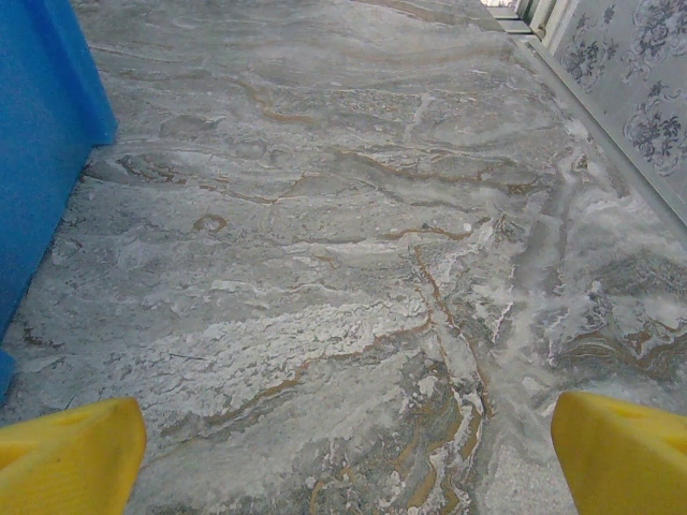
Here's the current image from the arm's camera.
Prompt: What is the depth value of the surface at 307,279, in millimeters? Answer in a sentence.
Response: Seen from the camera, the surface at 307,279 lies at a depth of 181 mm.

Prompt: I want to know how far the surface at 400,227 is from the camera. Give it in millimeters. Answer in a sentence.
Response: The surface at 400,227 appears at a camera distance of 203 mm.

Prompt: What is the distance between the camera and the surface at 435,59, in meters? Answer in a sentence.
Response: In this image, the depth of the surface at 435,59 is roughly 0.307 m.

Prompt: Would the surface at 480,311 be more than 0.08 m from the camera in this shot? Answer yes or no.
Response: Yes.

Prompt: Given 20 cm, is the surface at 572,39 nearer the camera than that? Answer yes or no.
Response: No.

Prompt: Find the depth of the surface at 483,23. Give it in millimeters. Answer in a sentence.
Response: The surface at 483,23 appears at a camera distance of 352 mm.

